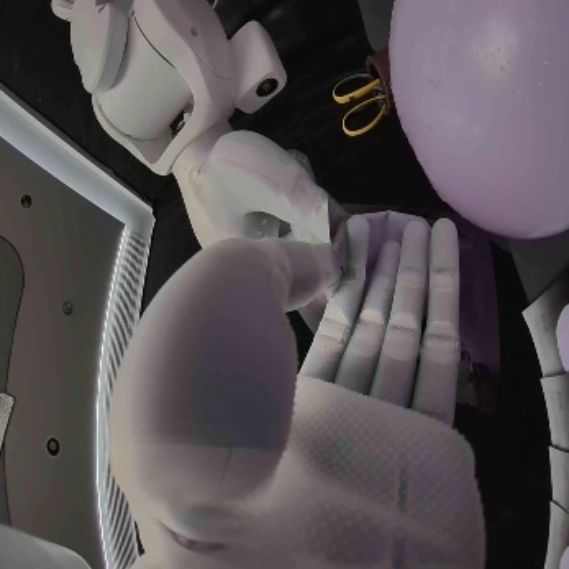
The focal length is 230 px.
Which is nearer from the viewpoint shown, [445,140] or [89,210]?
[445,140]

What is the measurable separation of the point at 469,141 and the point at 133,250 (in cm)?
160.3

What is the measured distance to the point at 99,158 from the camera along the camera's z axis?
99.1 centimetres

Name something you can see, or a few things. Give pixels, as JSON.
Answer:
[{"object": "pale lilac balloon", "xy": [505, 53]}]

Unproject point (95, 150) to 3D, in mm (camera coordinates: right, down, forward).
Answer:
(-1133, -637, 941)

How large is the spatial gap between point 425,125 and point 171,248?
1295 mm

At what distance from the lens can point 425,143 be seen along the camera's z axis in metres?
0.106

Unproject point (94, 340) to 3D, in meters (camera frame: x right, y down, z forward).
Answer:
(-1.075, 0.263, 0.966)

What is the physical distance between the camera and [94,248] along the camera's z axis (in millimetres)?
1020

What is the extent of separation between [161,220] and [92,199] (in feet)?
1.530

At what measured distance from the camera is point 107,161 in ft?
3.354

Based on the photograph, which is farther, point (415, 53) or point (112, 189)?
point (112, 189)

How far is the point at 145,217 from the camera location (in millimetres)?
1311

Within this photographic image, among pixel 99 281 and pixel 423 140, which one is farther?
pixel 99 281

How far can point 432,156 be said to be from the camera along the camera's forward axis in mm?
106

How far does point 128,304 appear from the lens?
1.186 metres

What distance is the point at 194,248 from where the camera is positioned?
1.031 m

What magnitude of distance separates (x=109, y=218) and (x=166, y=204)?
38.8 centimetres
